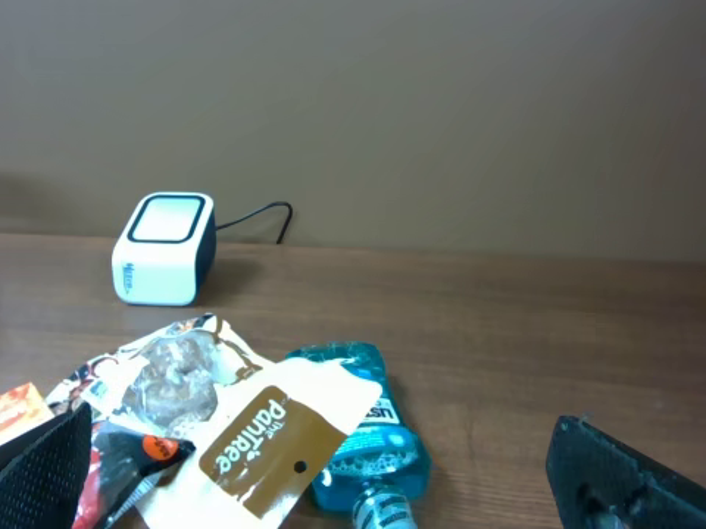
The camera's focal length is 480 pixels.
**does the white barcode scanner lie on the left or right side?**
left

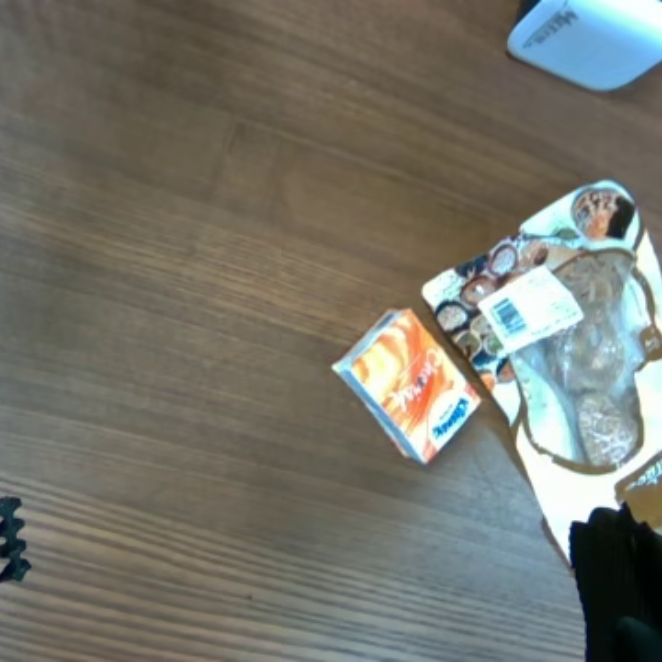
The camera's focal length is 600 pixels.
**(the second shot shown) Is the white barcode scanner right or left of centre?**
right

